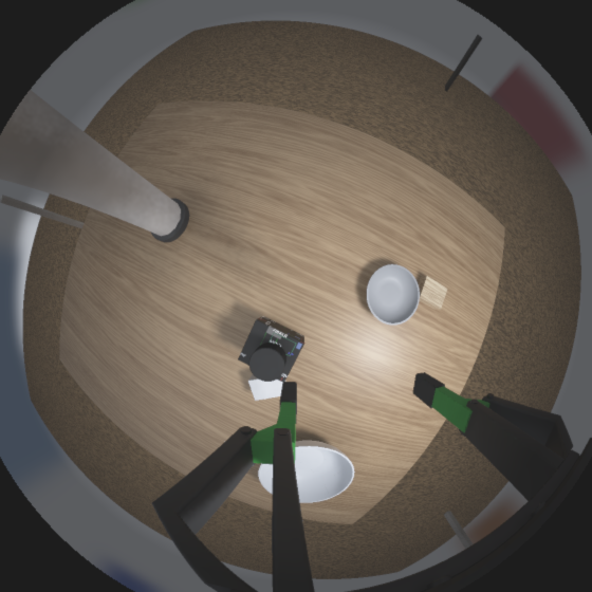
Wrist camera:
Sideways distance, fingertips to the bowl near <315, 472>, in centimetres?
0.3 cm to the left
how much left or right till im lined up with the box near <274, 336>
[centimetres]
7.4 cm to the left
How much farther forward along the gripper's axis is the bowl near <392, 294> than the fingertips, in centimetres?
20.6 cm
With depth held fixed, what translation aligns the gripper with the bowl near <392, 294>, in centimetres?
12.2 cm to the right and 6.7 cm up
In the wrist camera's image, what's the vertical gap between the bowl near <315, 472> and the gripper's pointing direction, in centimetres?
30.7 cm down
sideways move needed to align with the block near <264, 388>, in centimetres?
9.4 cm to the left
